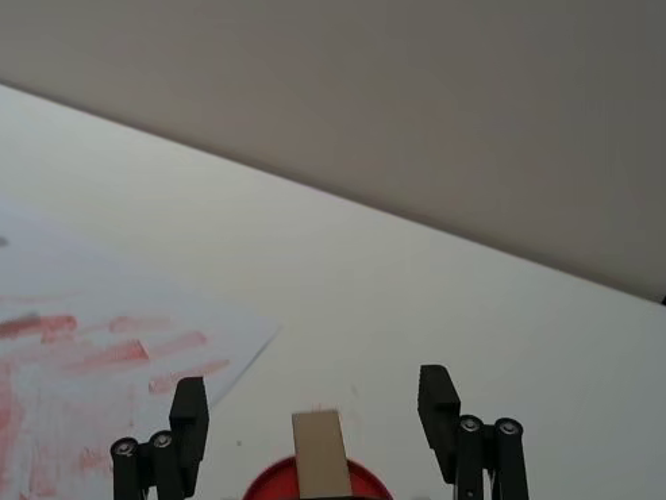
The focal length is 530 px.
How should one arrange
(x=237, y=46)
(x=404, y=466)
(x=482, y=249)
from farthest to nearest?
1. (x=237, y=46)
2. (x=482, y=249)
3. (x=404, y=466)

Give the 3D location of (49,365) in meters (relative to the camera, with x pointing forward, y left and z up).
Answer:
(0.253, 0.140, -0.057)

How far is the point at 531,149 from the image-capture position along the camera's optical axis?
36.0cm

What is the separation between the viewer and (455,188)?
0.39 metres

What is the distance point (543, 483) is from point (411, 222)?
198 mm

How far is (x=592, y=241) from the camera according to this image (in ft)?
1.22

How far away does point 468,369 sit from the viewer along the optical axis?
0.28 metres

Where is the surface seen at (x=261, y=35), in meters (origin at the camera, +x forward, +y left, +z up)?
(0.394, 0.054, 0.160)

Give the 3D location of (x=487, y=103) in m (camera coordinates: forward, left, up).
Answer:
(0.357, -0.102, 0.097)

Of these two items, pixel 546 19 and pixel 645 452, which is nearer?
pixel 645 452

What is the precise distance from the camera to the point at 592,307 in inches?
13.11

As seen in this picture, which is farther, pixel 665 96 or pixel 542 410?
pixel 665 96

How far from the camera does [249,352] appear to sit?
276 millimetres

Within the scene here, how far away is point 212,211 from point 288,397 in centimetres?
16.9

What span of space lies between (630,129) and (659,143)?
19mm

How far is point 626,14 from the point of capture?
0.31 m

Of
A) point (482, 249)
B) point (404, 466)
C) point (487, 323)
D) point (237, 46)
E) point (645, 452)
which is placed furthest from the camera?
point (237, 46)

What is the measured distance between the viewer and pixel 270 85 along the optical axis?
0.41 m

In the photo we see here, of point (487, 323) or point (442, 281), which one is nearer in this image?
point (487, 323)

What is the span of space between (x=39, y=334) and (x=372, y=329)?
17.8cm

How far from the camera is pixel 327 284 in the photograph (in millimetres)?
327

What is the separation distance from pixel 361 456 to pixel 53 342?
16.6cm

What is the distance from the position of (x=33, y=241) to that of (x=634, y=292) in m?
0.41
